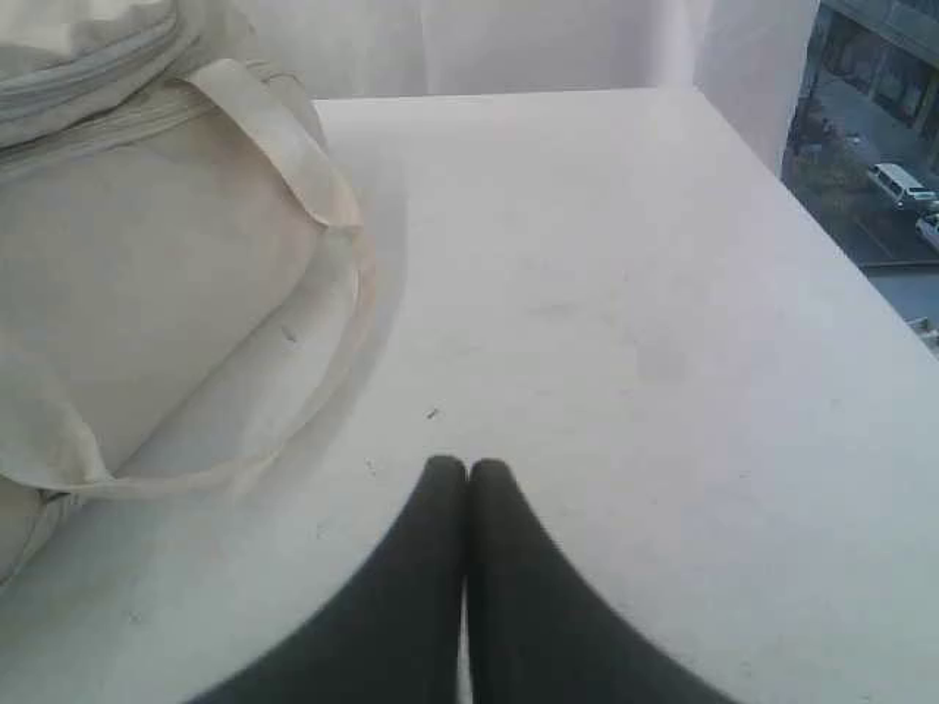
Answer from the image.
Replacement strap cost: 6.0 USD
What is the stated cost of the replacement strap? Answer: 6.0 USD
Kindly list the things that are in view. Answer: Fabric bag with strap, pale surface, gripper fingers, vehicles, street, part of a building
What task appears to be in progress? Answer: Possibly approaching a fabric bag; unclear
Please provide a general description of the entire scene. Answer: A pale, lightly marked flat surface fills most of the view, with a cream-coloured fabric item and its strap resting on the left. Dark gripper fingers extend upward from the bottom edge. At the upper right, a street with parked vehicles is visible far below.
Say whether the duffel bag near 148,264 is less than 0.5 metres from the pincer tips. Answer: yep
